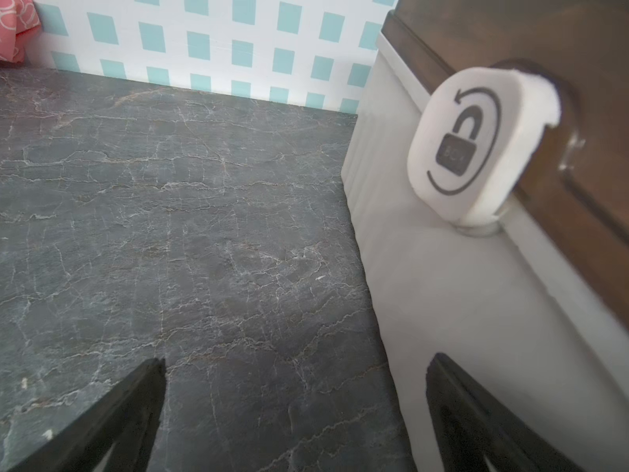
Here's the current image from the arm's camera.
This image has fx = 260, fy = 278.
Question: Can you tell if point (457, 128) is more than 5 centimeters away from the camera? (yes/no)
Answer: yes

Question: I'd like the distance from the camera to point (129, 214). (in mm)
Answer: 207

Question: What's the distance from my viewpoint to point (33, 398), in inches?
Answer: 4.9

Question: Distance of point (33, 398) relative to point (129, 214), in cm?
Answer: 12.6

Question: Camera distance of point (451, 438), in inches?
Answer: 3.5

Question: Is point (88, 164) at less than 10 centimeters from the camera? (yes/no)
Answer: no

